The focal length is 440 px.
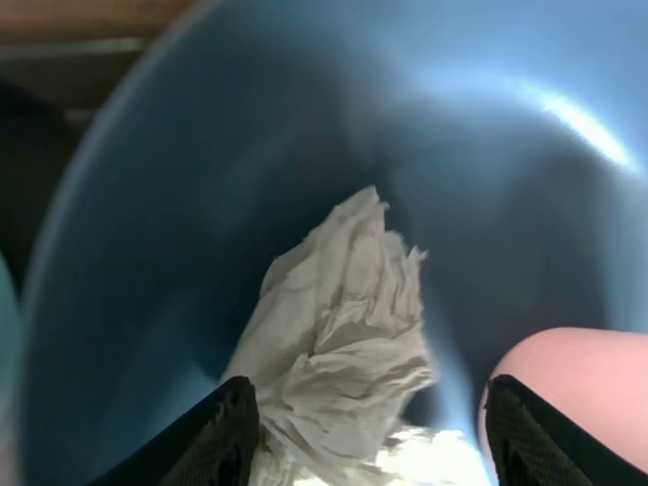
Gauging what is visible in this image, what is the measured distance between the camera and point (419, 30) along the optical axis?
0.359 ft

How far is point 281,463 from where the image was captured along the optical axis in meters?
0.096

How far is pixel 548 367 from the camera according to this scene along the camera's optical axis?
0.111 m

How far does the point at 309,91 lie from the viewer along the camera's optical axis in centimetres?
10.7

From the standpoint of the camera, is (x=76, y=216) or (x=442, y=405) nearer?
(x=76, y=216)

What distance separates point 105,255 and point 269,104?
4.7 cm

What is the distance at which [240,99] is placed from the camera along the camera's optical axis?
0.311 ft

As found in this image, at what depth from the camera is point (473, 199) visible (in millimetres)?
134

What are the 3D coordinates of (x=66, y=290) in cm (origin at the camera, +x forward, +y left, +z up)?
(7.6, 4.2, -0.8)

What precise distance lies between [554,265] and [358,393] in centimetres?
8.2

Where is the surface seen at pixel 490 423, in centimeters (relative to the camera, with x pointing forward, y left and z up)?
(9.1, -3.6, -3.9)

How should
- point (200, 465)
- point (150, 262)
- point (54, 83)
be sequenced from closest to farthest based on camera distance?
point (200, 465)
point (150, 262)
point (54, 83)

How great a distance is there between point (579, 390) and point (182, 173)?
10.0cm

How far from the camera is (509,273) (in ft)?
0.449

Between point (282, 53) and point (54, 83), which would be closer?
point (282, 53)

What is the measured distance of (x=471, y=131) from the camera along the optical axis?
0.131 meters

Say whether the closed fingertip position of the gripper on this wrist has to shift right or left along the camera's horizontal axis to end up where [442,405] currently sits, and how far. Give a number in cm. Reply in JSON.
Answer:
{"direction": "right", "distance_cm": 2.8}

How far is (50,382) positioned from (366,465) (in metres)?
0.067

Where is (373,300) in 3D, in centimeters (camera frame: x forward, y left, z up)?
(10.5, -1.2, -1.4)

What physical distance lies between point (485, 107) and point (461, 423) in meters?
0.099

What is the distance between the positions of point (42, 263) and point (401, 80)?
0.310ft

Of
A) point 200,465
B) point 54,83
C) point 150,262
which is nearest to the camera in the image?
point 200,465

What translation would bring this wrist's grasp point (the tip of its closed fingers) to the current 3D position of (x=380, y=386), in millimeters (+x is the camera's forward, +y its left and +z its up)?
(9, -5, -1)

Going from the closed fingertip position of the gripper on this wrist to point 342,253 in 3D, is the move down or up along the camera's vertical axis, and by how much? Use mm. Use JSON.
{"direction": "up", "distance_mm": 31}

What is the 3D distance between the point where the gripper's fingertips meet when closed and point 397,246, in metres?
0.039

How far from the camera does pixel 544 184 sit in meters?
0.137

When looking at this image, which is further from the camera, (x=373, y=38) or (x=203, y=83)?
(x=373, y=38)
